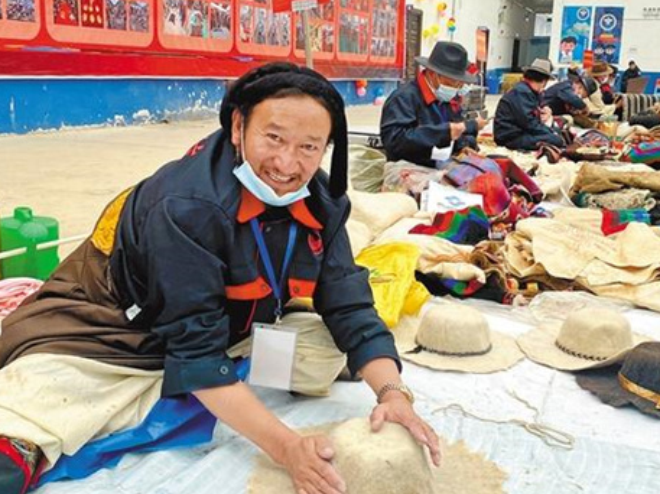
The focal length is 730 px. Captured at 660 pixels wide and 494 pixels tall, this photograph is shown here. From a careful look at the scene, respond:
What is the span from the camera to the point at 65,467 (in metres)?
1.57

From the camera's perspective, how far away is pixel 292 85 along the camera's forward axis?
5.02ft

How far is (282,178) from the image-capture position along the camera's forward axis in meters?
1.58

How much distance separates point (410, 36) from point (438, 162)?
1316 centimetres

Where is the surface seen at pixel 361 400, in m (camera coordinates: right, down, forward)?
(0.09, 0.42, 2.02)

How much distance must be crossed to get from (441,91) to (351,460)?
135 inches

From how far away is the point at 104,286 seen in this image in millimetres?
1767

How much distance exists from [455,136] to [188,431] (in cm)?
307

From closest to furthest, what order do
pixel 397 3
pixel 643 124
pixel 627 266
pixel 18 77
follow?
pixel 627 266, pixel 18 77, pixel 643 124, pixel 397 3

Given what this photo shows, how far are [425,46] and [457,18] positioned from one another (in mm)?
2460

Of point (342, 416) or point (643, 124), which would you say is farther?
point (643, 124)

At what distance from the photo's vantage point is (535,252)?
129 inches

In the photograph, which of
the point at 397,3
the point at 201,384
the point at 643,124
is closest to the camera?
the point at 201,384

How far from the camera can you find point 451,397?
2.12 metres

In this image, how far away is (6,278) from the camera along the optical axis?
2.82 metres

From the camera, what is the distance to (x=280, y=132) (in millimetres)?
1547

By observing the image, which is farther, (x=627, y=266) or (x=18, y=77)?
(x=18, y=77)

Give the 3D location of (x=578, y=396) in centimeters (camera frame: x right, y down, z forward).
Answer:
(72, 44, 212)

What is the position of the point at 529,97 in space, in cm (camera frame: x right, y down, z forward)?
(173, -129, 628)

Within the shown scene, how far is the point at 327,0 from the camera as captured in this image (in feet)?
12.0

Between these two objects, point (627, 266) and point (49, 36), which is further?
point (49, 36)

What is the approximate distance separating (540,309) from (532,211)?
4.69ft

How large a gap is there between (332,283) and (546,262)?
1.71 meters
